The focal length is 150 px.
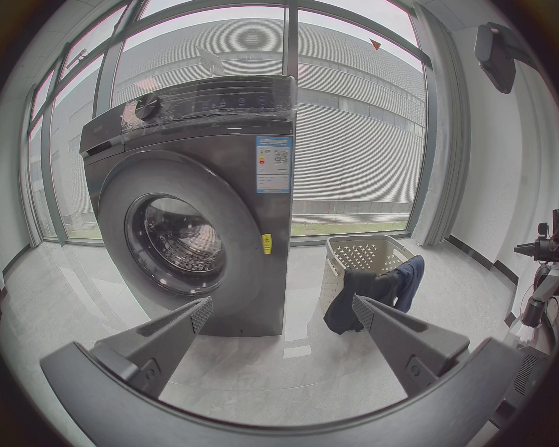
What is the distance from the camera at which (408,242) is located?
1265 mm

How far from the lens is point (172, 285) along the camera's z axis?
39.0 cm

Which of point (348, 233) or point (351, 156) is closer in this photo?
point (351, 156)

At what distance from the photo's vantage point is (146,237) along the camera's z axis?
0.380 meters

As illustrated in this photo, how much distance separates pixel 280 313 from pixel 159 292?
41.8 cm

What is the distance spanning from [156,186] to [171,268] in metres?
0.307

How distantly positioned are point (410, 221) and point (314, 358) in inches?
67.67

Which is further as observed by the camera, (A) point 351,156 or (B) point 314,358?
(A) point 351,156

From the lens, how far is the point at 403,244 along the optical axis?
123.2 cm

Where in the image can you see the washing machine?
[192,233]

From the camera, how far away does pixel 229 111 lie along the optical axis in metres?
0.221

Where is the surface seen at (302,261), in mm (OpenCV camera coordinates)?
(163, 267, 1045)

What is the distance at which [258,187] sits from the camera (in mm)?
293

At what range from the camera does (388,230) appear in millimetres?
1404

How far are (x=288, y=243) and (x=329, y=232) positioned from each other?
1.042 meters

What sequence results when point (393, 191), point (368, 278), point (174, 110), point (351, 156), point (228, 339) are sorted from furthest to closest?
point (393, 191)
point (351, 156)
point (228, 339)
point (368, 278)
point (174, 110)

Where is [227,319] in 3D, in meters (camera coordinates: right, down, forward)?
(-0.180, 0.341, 0.465)

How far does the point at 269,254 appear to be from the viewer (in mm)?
362
